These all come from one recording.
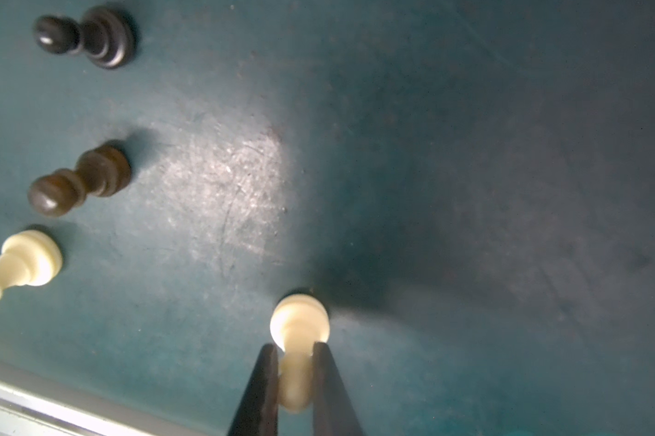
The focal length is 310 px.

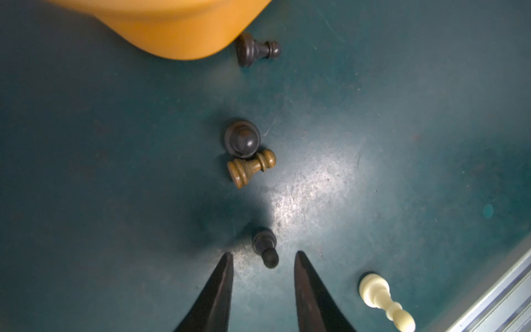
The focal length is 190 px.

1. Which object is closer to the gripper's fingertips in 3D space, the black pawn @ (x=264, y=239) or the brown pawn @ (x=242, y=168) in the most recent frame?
The black pawn.
